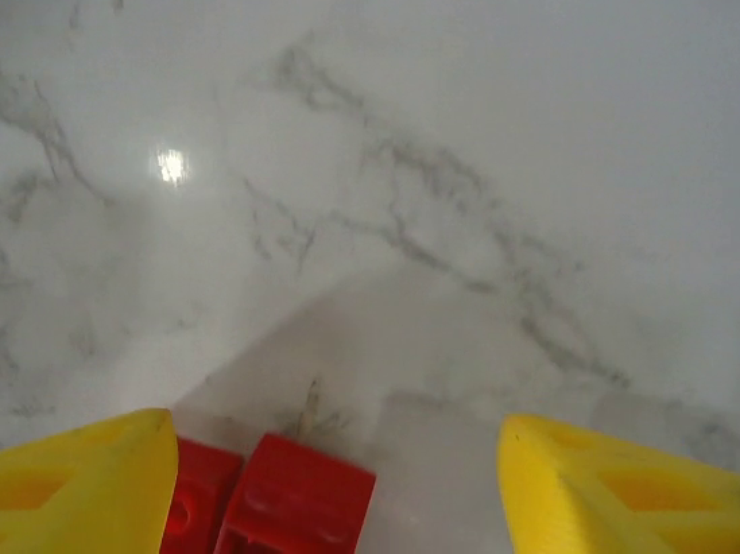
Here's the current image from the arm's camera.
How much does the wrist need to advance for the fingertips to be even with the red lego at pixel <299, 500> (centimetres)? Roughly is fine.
Roughly 2 cm
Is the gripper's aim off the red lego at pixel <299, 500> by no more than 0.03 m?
No
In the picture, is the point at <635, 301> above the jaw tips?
Yes
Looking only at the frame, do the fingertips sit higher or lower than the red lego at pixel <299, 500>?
Higher
